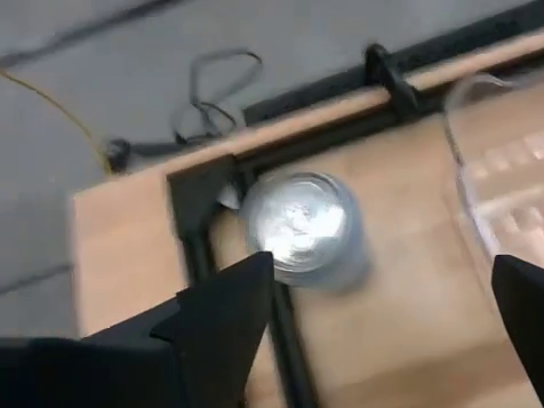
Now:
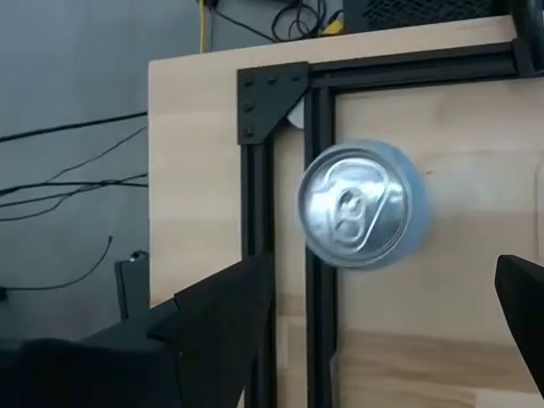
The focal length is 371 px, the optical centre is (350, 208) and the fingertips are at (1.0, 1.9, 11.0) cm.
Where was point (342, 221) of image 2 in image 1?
[294, 235]
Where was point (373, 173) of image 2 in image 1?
[311, 190]
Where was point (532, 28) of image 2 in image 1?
[399, 87]
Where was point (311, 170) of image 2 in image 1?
[257, 204]
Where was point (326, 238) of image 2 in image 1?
[284, 254]
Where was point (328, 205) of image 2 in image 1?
[279, 226]
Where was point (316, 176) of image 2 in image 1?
[262, 209]
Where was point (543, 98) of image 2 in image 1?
[427, 135]
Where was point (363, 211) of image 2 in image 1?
[311, 222]
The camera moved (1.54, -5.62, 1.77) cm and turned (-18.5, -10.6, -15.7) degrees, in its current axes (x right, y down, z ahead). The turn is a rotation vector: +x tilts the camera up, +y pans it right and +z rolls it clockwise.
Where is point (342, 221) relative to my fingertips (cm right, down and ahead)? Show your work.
Same point in image 1: (294, 235)
Lens distortion: small
Corrected for the turn = (294, 235) rotated by (18.5, 10.6, 15.7) degrees = (374, 108)
Parallax in y = 108 - 221 = -113 px
Pixels from centre = 108 - 208 = -100 px
Depth = (focal length * move down - pixels from centre * move ahead) / parallax = (371 * (-5.62) - (-100) * 1.77) / (-113) = (-2085.02 - (-177)) / (-113) = -1908.02 / (-113) = 16.9 cm
Right of the camera = (x - centre x) * depth / focal length = (342 - 350) * 16.9 / 371 = -0.4 cm
Down from the camera = (y - centre y) * depth / focal length = (221 - 208) * 16.9 / 371 = 0.6 cm
Offset = (right, down, depth) - fingertips = (-0.4, 0.6, 16.9) - (1.0, 1.9, 11.0) = (-1.4, -1.3, 5.9) cm
Is that point where the fingertips would close? no
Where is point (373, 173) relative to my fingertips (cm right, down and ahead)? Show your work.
Same point in image 1: (311, 190)
Lens distortion: small
Corrected for the turn = (311, 190) rotated by (18.5, 10.6, 15.7) degrees = (403, 64)
Parallax in y = 64 - 173 = -109 px
Pixels from centre = 64 - 208 = -144 px
Depth = (focal length * move down - pixels from centre * move ahead) / parallax = (371 * (-5.62) - (-144) * 1.77) / (-109) = (-2085.02 - (-254.88)) / (-109) = -1830.14 / (-109) = 16.8 cm
Right of the camera = (x - centre x) * depth / focal length = (373 - 350) * 16.8 / 371 = 1.0 cm
Down from the camera = (y - centre y) * depth / focal length = (173 - 208) * 16.8 / 371 = -1.6 cm
Offset = (right, down, depth) - fingertips = (1.0, -1.6, 16.8) - (1.0, 1.9, 11.0) = (0.0, -3.5, 5.8) cm
Is that point where the fingertips would close? no
